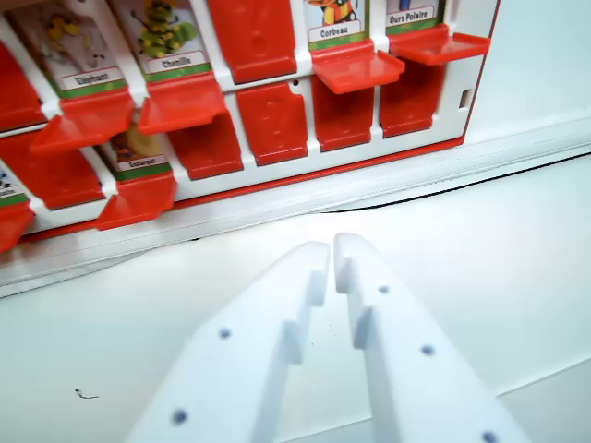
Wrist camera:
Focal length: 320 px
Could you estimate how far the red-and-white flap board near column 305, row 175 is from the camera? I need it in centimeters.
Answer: About 16.7 centimeters.
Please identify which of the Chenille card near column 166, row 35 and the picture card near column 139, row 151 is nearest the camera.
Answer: The Chenille card is nearer the lens.
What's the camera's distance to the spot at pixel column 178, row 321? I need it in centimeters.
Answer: Somewhere near 17.9 centimeters.
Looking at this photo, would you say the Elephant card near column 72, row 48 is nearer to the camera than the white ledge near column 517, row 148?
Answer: Yes
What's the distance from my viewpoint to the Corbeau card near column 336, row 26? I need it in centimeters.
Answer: The camera is 12.7 centimeters from the Corbeau card near column 336, row 26.
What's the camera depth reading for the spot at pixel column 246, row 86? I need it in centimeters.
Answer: About 12.8 centimeters.
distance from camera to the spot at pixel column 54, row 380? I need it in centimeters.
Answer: 17.2 centimeters from the camera.
